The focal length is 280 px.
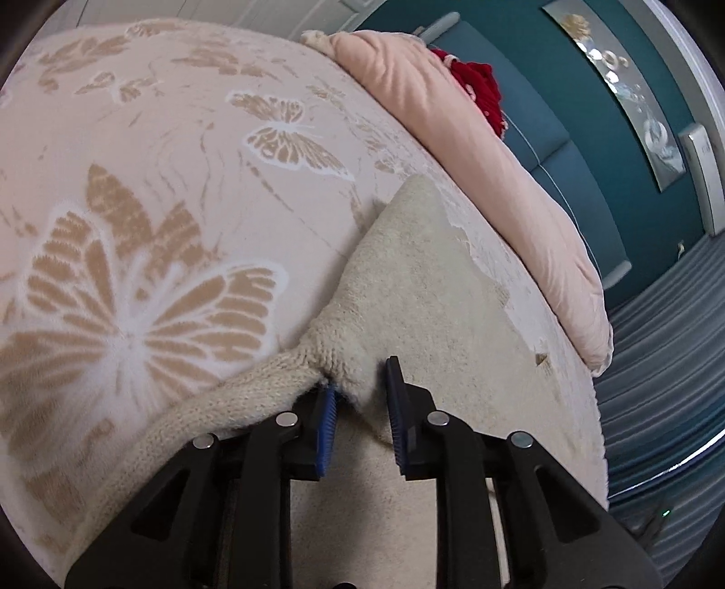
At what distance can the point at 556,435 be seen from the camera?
12.07 inches

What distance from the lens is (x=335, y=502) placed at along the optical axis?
0.091 metres

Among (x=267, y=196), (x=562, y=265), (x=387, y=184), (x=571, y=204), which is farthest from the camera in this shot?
(x=571, y=204)

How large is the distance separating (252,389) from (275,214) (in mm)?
97

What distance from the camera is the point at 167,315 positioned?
0.272ft

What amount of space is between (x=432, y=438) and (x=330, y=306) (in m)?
0.078

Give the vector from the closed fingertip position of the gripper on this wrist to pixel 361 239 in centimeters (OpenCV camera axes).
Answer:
(0.0, -7.2, 6.1)

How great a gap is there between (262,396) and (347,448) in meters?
0.048

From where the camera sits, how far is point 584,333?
894 millimetres

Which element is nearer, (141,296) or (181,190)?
(141,296)

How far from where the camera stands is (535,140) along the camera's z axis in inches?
44.56

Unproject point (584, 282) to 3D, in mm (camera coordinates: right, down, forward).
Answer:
(968, -50, 925)

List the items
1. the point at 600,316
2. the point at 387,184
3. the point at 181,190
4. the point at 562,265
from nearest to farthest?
1. the point at 181,190
2. the point at 387,184
3. the point at 562,265
4. the point at 600,316

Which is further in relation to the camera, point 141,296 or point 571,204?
point 571,204

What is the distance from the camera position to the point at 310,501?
0.085 m

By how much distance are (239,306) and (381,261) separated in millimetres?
104

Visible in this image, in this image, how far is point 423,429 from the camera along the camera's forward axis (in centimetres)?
7.4

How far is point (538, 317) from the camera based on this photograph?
21.04 inches

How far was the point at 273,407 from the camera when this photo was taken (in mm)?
88

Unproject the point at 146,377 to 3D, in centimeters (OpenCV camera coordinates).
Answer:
(-7.0, 2.7, 6.8)

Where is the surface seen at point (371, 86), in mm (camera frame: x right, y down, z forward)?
(22, -485, 519)

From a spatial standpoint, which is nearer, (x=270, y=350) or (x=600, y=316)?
(x=270, y=350)

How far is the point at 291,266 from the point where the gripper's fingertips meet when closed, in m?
0.060

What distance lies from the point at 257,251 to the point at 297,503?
0.112 m

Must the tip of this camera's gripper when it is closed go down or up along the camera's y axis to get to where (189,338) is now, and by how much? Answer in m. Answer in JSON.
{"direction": "up", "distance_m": 0.019}

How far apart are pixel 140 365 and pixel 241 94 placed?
0.749ft

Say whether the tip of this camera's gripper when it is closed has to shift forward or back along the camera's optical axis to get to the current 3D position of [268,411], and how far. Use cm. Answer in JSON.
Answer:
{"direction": "back", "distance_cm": 4.5}
